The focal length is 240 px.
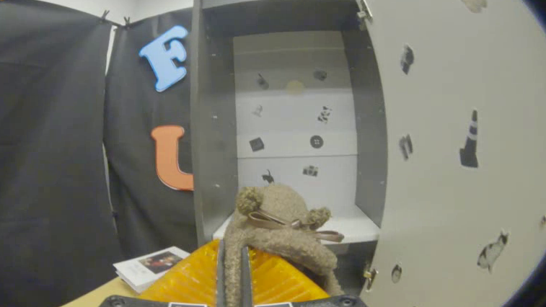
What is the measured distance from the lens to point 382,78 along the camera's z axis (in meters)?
0.387

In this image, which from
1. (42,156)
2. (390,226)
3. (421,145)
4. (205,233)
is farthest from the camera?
(42,156)

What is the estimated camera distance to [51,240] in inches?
22.99

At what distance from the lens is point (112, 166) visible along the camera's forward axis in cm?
91.5

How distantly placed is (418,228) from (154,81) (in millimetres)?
1128

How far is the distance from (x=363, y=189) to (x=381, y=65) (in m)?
0.364

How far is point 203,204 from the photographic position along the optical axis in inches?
16.60

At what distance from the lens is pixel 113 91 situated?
91.8cm

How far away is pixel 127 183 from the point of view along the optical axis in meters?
0.900

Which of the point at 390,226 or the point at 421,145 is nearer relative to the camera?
the point at 421,145

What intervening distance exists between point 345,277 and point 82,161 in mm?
1119

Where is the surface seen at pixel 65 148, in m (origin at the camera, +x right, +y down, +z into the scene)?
(-0.865, -0.030, 0.714)

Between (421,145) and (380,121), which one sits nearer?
(421,145)

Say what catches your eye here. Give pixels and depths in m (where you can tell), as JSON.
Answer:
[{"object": "grey shoe cabinet", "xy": [211, 104], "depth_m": 0.488}, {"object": "fuzzy tan slipper", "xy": [278, 225]}, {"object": "booklet", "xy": [151, 265], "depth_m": 0.573}]

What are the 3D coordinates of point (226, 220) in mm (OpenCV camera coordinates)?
(-108, 187, 546)

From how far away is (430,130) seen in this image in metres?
0.244

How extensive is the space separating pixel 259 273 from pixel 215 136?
43.3 cm

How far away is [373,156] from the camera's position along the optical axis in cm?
51.5
